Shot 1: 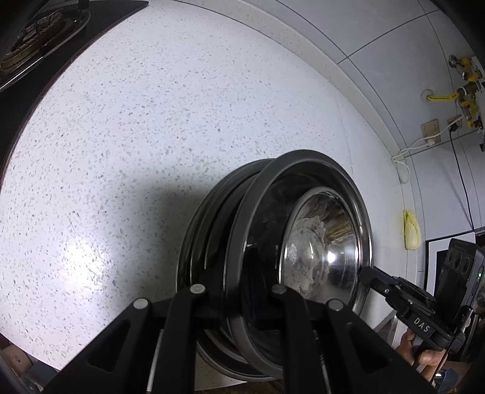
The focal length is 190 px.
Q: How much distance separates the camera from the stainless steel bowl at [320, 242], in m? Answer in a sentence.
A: I'd say 0.175 metres.
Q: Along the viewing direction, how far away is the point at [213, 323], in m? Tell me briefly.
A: Close to 0.065 metres.
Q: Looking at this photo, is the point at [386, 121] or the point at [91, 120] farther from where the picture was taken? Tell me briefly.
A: the point at [386, 121]
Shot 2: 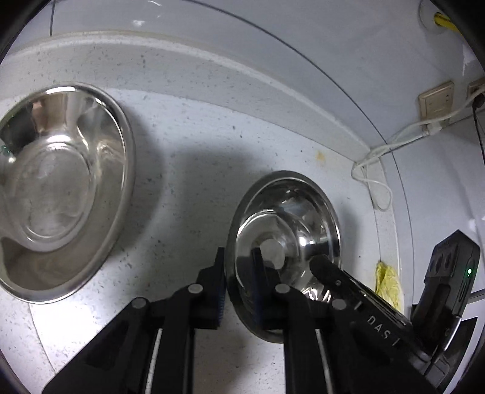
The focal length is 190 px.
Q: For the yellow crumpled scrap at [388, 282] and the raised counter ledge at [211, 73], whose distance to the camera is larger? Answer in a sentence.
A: It's the yellow crumpled scrap.
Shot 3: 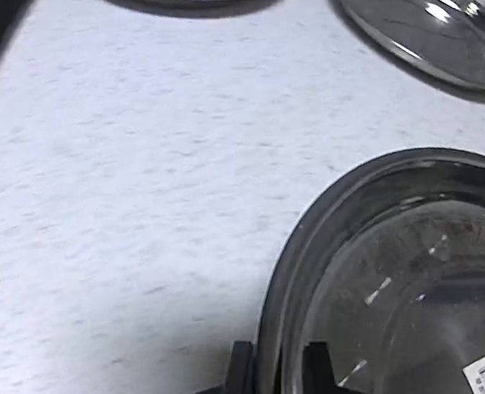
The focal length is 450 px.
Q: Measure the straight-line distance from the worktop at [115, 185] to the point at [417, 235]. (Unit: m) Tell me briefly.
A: 0.122 metres
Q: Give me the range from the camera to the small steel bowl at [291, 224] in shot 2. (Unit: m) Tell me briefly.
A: About 0.155 metres from the camera.
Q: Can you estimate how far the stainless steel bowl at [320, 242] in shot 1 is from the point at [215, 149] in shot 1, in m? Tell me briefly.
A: Straight line: 0.137 metres.
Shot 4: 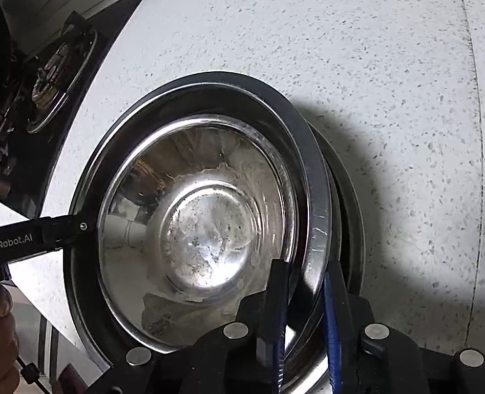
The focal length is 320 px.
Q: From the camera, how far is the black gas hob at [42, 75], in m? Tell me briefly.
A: 0.454 metres, roughly.
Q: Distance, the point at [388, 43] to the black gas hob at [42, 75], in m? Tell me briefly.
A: Best guess: 0.554 metres.
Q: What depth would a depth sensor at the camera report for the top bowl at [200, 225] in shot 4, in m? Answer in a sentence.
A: It's about 0.185 metres away.
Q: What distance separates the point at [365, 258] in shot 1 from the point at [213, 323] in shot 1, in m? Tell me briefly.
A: Around 0.182 metres.
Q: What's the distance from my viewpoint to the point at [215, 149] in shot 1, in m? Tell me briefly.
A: Maybe 0.151 metres.
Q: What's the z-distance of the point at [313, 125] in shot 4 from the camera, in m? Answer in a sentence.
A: The camera is 0.186 metres from the point at [313, 125] in shot 4.
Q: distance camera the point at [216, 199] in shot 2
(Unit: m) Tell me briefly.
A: Looks like 0.122 metres.
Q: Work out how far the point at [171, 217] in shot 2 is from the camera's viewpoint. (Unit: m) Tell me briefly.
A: 0.102 metres from the camera.
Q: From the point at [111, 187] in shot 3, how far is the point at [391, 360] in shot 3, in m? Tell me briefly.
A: Looks like 0.128 metres.
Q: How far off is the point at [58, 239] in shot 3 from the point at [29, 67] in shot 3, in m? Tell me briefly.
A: Roughly 0.108 metres.
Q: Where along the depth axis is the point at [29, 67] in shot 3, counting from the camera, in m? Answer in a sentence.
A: It's about 0.212 metres away.
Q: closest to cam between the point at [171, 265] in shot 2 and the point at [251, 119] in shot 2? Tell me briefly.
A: the point at [171, 265] in shot 2
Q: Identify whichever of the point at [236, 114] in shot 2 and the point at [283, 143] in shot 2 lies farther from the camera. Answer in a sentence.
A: My answer is the point at [283, 143] in shot 2.
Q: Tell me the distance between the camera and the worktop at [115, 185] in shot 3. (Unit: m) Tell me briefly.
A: Approximately 0.182 metres.
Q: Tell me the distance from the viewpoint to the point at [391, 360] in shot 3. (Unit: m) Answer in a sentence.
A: The point at [391, 360] in shot 3 sits about 0.127 metres away.
